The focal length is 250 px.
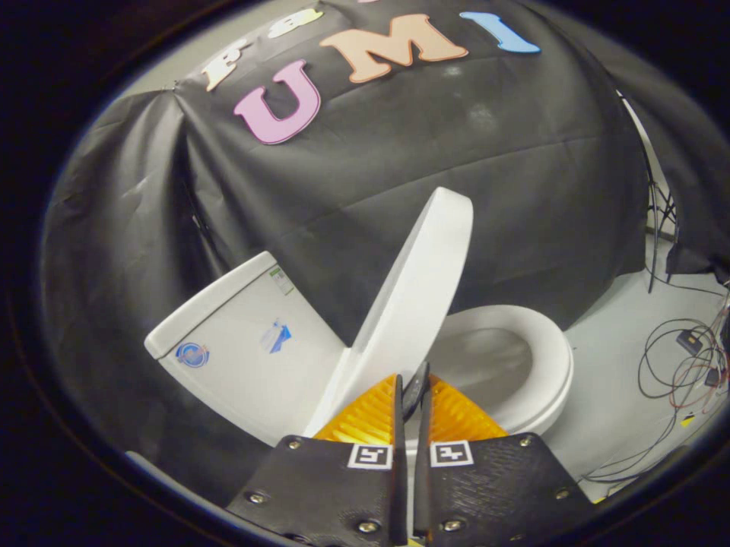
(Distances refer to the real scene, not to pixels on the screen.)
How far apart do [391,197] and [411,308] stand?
60.2cm

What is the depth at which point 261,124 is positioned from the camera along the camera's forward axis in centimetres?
66.0

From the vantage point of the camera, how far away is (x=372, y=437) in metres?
0.079

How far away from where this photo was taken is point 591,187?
1.457 ft

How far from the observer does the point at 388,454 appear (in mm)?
61

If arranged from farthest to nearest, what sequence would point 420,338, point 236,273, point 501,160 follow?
1. point 501,160
2. point 236,273
3. point 420,338

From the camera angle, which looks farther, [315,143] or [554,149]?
[315,143]

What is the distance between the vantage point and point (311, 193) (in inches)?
28.75

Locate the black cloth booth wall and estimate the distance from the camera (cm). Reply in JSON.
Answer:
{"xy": [373, 191], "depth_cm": 67.3}

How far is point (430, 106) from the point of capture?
0.510 m

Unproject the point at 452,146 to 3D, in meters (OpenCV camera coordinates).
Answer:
(0.213, -0.392, 0.551)

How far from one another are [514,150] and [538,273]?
43.0 cm

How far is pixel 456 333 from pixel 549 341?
197 millimetres

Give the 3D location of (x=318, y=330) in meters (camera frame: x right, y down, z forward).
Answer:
(-0.112, 0.150, 0.560)

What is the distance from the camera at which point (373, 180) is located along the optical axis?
659 mm

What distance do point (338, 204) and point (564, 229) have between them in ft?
2.216

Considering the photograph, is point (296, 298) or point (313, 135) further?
point (313, 135)

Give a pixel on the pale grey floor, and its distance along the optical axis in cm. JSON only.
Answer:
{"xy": [618, 319], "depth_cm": 49.0}

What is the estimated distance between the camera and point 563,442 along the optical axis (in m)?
0.292

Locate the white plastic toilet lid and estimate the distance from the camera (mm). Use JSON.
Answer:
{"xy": [417, 297], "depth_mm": 130}
